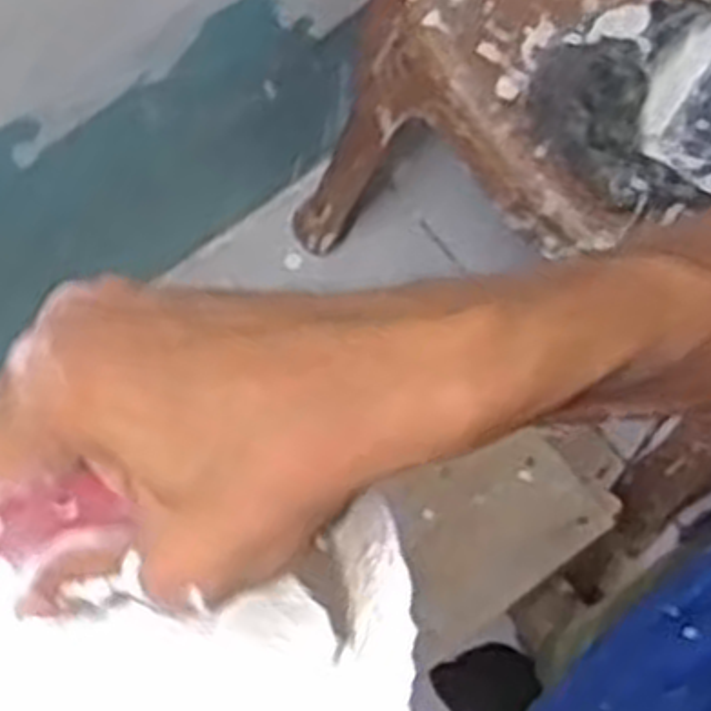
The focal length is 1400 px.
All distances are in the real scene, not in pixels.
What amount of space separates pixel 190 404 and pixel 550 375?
0.082m

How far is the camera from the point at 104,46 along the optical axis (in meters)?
1.047

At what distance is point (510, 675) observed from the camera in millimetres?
1333

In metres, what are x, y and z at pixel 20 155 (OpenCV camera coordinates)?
(-0.265, -0.158, 1.107)

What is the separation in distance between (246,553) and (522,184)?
89.0 cm

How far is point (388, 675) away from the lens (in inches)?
15.08

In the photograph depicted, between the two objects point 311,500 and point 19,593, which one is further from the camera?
point 19,593

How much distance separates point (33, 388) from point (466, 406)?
0.097 m

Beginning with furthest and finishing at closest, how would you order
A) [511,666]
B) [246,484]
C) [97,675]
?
[511,666], [97,675], [246,484]

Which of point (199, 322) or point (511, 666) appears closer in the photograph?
point (199, 322)

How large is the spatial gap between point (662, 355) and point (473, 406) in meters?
0.052

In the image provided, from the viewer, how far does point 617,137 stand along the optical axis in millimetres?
1119

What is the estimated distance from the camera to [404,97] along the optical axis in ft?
4.077

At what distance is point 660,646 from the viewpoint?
2.001 feet

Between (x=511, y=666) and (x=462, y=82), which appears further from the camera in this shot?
(x=511, y=666)

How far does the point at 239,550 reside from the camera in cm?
30.7

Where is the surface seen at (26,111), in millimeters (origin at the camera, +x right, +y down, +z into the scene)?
(-245, -181, 1044)

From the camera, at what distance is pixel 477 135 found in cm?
118.5

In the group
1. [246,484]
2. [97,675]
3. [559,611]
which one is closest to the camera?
[246,484]

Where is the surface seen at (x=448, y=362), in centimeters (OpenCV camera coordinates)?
(2.0, 0.2, 31.8)

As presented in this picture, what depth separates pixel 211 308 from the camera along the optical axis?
331 mm

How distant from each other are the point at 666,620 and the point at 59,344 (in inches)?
15.53

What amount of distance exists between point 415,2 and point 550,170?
183mm
